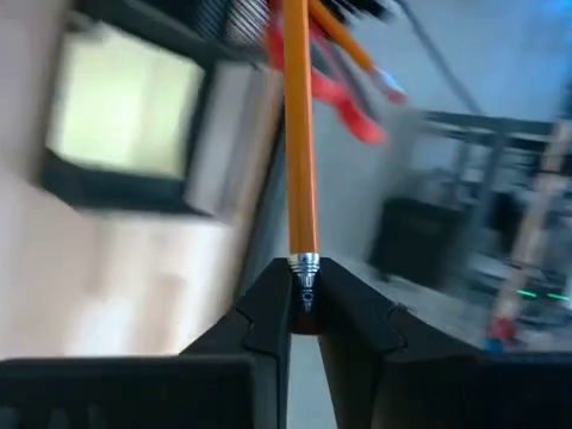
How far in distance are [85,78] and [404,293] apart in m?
3.211

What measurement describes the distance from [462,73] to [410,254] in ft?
5.257

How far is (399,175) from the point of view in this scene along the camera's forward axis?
275.2cm

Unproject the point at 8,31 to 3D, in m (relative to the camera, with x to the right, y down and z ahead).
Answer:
(-0.134, -0.088, 0.179)

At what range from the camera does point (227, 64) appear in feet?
0.935

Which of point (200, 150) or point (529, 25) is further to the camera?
point (529, 25)

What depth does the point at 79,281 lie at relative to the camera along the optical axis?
24.0cm

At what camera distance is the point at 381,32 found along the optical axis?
210.1cm

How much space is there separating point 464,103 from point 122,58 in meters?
3.450

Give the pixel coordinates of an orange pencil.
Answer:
(299, 131)

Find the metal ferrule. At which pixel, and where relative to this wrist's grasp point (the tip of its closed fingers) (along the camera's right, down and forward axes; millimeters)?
(305, 265), offset (-2, -6, -15)

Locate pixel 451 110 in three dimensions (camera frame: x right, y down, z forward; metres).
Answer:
(1.298, -0.822, 3.078)

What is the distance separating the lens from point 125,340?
0.279 meters

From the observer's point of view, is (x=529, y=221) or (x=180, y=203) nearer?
(x=180, y=203)

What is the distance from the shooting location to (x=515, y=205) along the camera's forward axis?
2570 millimetres

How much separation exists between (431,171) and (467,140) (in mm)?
315

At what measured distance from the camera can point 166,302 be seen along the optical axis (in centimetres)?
30.0

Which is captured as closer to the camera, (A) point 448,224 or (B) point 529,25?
(A) point 448,224

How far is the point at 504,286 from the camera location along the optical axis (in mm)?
2718
